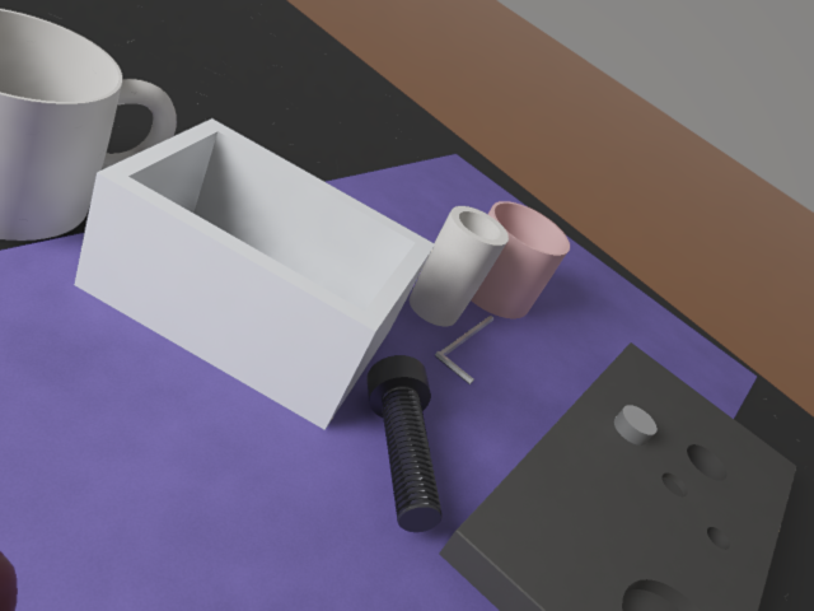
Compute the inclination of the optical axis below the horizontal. Around 33°.
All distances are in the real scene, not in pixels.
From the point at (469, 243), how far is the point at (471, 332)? Around 5 centimeters.
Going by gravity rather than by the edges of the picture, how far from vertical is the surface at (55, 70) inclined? Around 1°.
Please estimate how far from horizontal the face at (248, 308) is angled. Around 90°.
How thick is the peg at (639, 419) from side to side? Around 2 centimeters.
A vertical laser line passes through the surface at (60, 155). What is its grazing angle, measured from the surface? Around 1°.
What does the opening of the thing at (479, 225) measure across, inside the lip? Around 2 centimeters.
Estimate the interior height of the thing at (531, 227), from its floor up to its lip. Around 4 centimeters.
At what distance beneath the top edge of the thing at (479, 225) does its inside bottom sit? Around 5 centimeters.
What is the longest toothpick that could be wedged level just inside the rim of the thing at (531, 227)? Around 4 centimeters.
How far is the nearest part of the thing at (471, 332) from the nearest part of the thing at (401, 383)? Around 4 centimeters.
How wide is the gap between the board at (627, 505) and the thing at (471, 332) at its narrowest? Around 4 centimeters.
